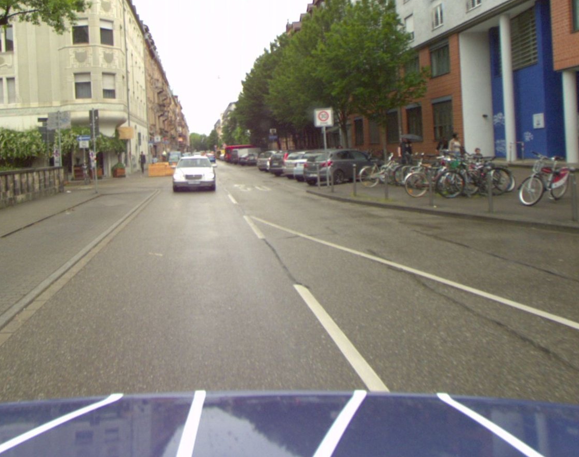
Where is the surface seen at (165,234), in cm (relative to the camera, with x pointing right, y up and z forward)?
(-259, -15, 947)

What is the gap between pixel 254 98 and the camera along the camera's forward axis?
53.8 m

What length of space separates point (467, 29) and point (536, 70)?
4.94 meters

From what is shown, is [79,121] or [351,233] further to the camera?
[79,121]

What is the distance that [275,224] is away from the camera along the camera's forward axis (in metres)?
11.2

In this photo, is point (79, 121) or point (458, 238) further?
point (79, 121)

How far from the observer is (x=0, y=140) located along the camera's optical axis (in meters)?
27.6

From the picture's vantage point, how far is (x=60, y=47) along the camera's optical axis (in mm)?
28293

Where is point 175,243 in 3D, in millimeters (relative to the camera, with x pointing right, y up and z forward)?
(-2183, -282, 8716)

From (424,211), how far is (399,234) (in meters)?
2.84

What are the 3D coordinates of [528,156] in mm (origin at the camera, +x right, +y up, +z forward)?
(10410, 3411, 23562)

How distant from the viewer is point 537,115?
22307mm

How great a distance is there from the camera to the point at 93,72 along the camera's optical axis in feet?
93.2

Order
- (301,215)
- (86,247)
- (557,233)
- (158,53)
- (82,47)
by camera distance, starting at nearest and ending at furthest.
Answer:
(86,247), (557,233), (301,215), (82,47), (158,53)

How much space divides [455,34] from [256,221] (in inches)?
797

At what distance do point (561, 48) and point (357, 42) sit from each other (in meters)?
9.19

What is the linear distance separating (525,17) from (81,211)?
70.4 feet

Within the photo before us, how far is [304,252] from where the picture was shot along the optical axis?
821 centimetres

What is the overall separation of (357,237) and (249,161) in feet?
137

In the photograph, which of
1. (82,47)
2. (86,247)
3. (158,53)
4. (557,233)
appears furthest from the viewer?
(158,53)

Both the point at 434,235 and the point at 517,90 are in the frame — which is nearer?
the point at 434,235

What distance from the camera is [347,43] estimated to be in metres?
26.0

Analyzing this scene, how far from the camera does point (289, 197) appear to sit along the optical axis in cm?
1735
